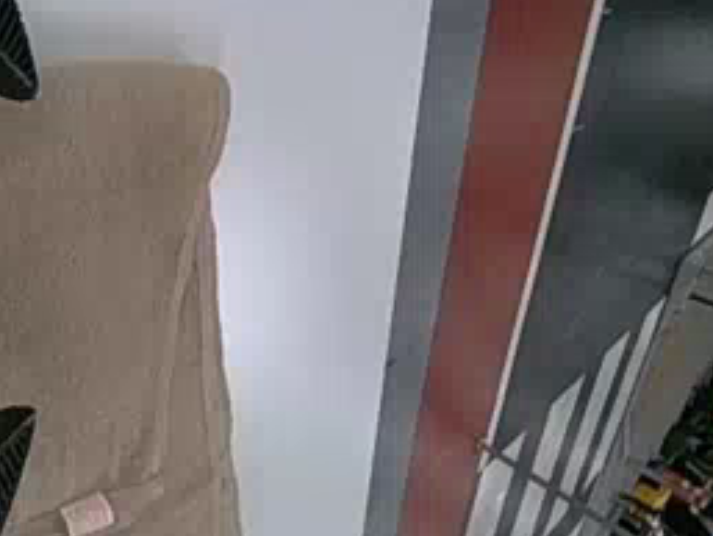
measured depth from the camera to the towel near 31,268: 0.3 meters
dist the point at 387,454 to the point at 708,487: 8.6 meters
